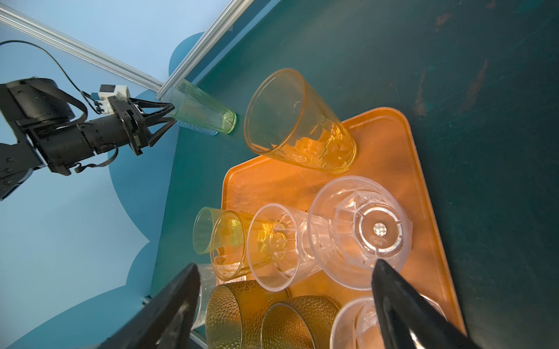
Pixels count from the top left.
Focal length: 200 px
**Question:** From where the camera stands, is the spot at pixel (399, 194) or the spot at pixel (110, 240) closer? Reply in plain English.
**Answer:** The nearer to the camera, of the spot at pixel (399, 194) and the spot at pixel (110, 240), is the spot at pixel (399, 194).

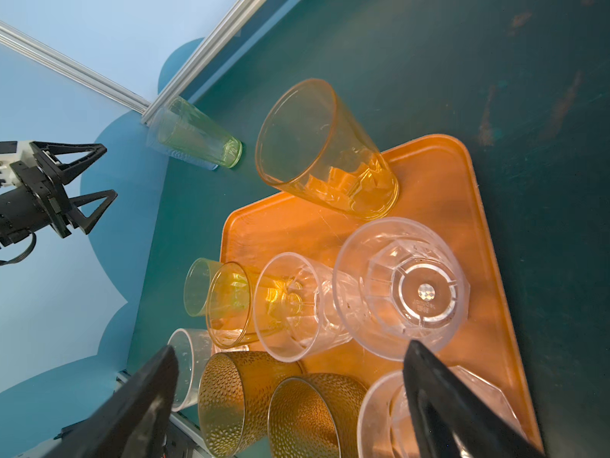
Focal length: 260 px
**Question:** From where the camera stands, is the spot at pixel (309, 398) or the spot at pixel (479, 361) closer? Reply in plain English.
**Answer:** The nearer to the camera, of the spot at pixel (309, 398) and the spot at pixel (479, 361), is the spot at pixel (479, 361).

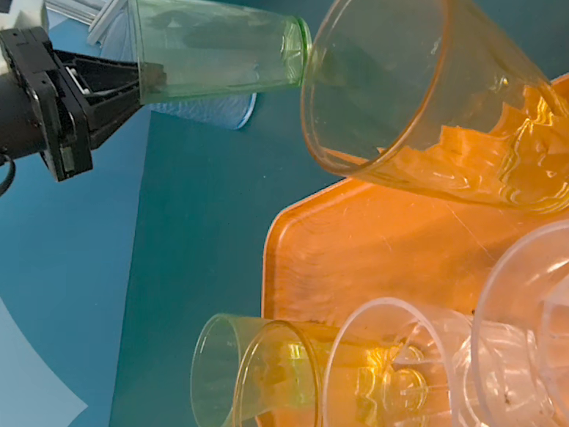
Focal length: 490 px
**Question:** From where the camera stands, is the spot at pixel (101, 84) or the spot at pixel (356, 406) closer? Reply in plain English.
**Answer:** The nearer to the camera, of the spot at pixel (101, 84) and the spot at pixel (356, 406), is the spot at pixel (356, 406).

